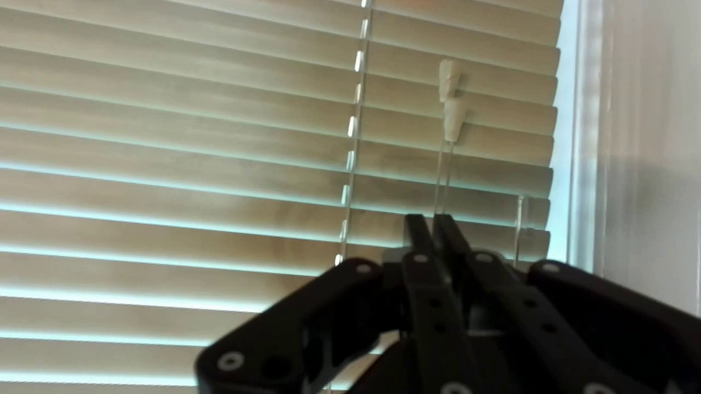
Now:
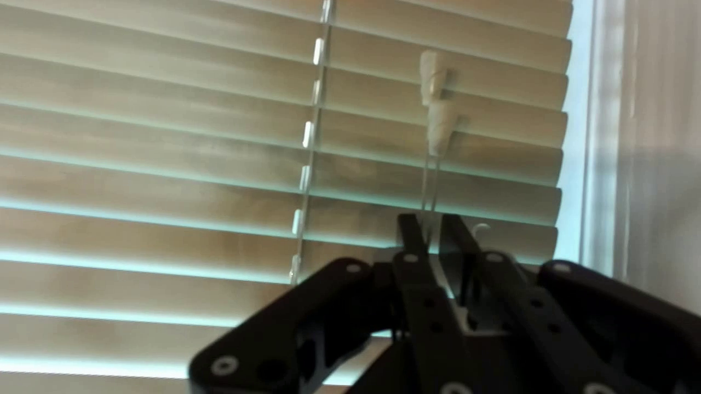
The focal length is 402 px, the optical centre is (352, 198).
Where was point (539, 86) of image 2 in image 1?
[534, 86]
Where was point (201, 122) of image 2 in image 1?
[271, 117]
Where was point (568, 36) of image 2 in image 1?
[557, 45]
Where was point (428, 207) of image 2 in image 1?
[446, 183]
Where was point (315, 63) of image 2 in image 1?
[356, 70]
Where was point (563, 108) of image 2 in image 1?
[553, 104]
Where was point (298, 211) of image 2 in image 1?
[345, 186]
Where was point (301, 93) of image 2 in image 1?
[346, 93]
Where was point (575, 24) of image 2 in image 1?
[563, 36]
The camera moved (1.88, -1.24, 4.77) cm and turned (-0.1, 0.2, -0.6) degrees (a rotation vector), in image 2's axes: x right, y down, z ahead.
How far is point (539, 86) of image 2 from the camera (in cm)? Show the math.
Match in image 1: (534, 86)
Lens distortion: small
With the camera's turn undone = (534, 86) rotated by (0.1, -0.2, 0.6) degrees = (534, 87)
Disparity in x = 534 - 539 = -5 px, too small to triangulate
Estimated depth: about 19.9 cm
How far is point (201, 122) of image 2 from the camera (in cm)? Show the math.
Match in image 1: (271, 117)
Lens distortion: small
With the camera's turn undone = (271, 117) rotated by (0.1, -0.2, 0.6) degrees = (270, 115)
Disparity in x = 270 - 201 = 69 px
Pixels from centre = 270 - 352 = -82 px
Depth = (focal length * move right - pixels from centre * move ahead) / disparity = (402 * 1.88 - (-82) * 4.77) / 69 = (755.76 - (-391.14)) / 69 = 1146.9 / 69 = 16.6 cm
